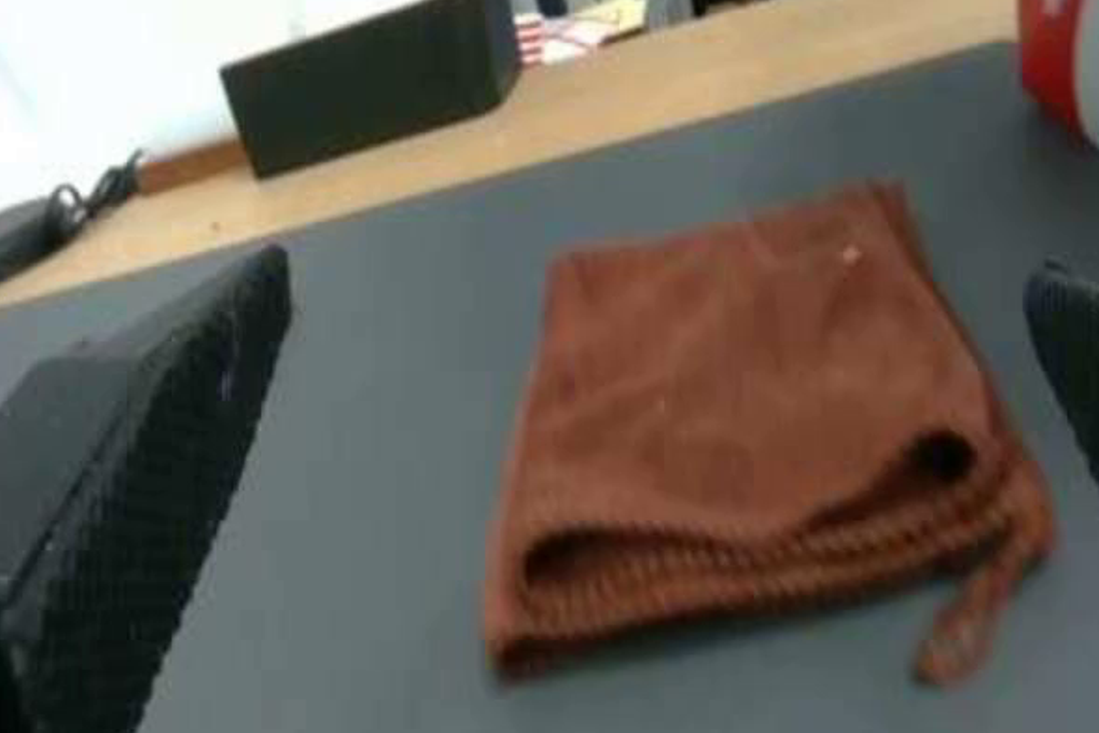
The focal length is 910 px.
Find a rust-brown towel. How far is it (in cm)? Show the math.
Pixel: (764, 426)
Endpoints: (519, 424), (1014, 435)
Span in the image = √((1014 − 519)² + (435 − 424)²) = 495 px
Physical span ≈ 14.2 cm
Depth = focal length × physical span ÷ span in the image = 910 × 14.2 ÷ 495 = 26.1 cm
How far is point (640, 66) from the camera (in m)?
0.690
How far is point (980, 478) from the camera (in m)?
0.206
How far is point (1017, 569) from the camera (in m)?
0.198
